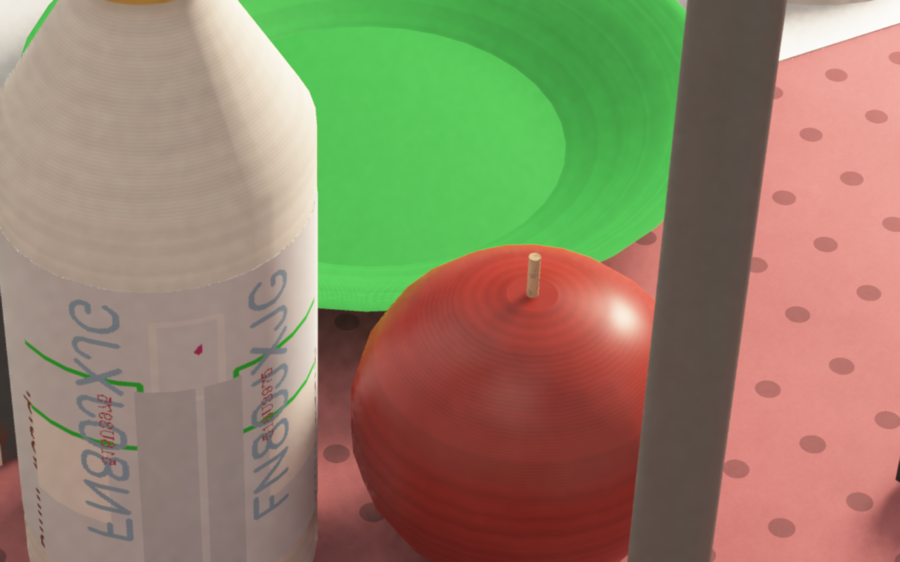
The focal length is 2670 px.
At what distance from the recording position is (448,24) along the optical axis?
0.742 m

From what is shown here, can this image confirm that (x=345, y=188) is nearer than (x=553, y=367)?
No

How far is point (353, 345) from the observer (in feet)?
2.128

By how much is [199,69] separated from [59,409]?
0.272 feet

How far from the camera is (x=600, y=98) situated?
28.03 inches

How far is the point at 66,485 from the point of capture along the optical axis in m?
0.550

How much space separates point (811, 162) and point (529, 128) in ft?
0.248

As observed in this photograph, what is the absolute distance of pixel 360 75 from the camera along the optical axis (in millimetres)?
725

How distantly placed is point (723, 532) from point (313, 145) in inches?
5.83

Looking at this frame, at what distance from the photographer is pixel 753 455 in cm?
62.3

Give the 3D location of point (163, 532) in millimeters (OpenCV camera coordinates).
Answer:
(-59, 52, 551)

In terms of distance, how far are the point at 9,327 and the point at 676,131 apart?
0.207 metres

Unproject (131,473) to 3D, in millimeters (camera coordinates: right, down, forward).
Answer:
(-65, 39, 540)

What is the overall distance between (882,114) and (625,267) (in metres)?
0.100

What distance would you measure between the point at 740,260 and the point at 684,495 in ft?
0.153

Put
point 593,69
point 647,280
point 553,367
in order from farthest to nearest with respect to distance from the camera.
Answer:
point 593,69 > point 647,280 > point 553,367

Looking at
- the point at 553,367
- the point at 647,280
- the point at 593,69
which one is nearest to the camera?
the point at 553,367

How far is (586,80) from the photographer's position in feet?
2.358

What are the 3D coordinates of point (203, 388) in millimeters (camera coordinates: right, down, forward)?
(-49, 21, 527)

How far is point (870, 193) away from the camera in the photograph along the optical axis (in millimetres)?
700

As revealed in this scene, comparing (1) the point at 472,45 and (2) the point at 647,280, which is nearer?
(2) the point at 647,280

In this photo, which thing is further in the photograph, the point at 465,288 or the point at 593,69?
the point at 593,69

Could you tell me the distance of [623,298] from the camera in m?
0.565
